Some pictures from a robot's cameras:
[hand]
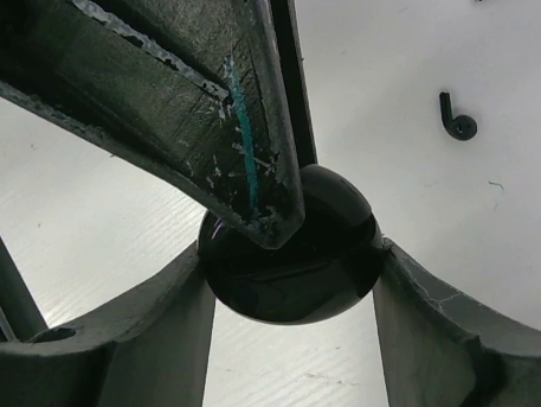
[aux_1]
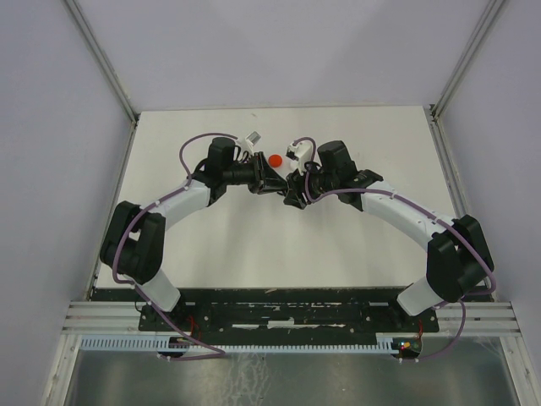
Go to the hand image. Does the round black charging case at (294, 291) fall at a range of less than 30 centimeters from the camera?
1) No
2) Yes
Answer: 2
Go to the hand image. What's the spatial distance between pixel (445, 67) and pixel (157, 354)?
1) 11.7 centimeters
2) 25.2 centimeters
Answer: 2
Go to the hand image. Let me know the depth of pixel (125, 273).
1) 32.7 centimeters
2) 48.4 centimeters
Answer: 1
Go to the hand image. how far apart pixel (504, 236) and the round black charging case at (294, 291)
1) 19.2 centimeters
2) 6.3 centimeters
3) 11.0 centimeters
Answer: 1
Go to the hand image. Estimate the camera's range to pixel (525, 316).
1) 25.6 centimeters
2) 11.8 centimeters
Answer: 1
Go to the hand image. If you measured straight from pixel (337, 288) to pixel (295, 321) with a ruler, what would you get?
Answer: 1.6 centimeters
